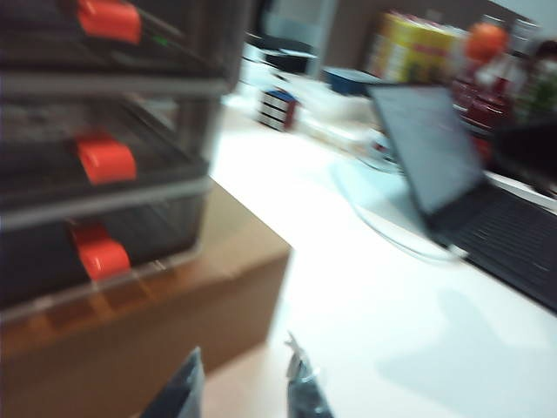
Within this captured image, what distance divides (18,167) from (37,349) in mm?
75

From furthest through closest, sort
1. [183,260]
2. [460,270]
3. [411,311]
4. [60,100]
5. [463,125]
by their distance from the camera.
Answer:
[463,125] > [460,270] > [411,311] > [183,260] > [60,100]

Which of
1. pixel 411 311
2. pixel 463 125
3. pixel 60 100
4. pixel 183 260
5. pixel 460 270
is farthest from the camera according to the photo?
pixel 463 125

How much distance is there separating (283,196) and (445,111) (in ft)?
1.118

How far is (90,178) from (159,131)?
0.037 m

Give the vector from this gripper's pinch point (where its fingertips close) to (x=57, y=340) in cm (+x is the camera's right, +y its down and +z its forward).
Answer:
(-8.7, 1.7, 7.3)

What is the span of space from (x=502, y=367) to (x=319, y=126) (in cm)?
50.2

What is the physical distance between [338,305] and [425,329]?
8.3 cm

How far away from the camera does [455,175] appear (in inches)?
24.29

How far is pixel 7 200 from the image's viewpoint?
0.147m

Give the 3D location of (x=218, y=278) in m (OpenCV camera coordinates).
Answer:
(-0.039, 0.039, 0.224)

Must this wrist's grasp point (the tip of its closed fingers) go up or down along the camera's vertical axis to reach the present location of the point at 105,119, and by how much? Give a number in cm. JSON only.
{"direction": "up", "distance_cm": 7.4}

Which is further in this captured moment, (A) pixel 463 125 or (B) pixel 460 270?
(A) pixel 463 125

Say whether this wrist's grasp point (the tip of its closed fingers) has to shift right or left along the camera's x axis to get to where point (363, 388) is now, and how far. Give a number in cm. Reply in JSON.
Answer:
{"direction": "right", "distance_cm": 6.6}

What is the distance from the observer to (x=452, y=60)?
2.807 feet

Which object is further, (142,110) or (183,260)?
(183,260)

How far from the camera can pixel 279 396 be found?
10.69 inches

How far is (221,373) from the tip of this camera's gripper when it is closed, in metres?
0.199

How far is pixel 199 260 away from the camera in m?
0.232

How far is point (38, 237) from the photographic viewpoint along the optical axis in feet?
0.542

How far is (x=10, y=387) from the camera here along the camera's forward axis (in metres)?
0.161

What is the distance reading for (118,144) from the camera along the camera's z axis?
0.160 m

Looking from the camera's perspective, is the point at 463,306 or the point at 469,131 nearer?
the point at 463,306

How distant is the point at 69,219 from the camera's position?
168mm

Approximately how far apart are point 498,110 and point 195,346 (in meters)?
0.708

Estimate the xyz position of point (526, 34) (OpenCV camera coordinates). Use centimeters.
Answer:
(43.6, -31.8, 71.6)

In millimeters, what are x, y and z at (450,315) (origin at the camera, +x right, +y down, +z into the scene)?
(162, 104, 391)
